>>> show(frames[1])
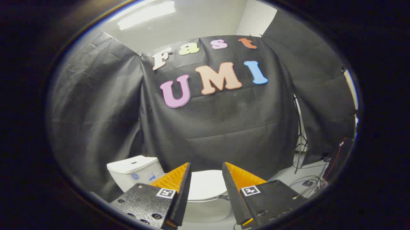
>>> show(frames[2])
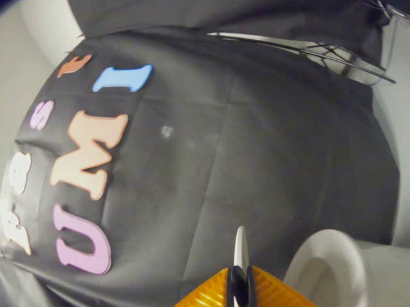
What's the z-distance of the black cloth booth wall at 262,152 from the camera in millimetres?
498

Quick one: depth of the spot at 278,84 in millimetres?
561

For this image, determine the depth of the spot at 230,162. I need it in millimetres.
509

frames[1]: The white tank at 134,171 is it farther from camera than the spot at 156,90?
No.

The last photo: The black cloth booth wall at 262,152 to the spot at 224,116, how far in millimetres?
151

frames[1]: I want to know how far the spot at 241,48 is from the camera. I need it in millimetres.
728

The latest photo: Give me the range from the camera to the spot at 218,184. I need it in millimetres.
502

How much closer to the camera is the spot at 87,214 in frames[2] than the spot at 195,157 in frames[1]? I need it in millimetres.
93

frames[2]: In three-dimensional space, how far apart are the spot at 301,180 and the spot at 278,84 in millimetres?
333

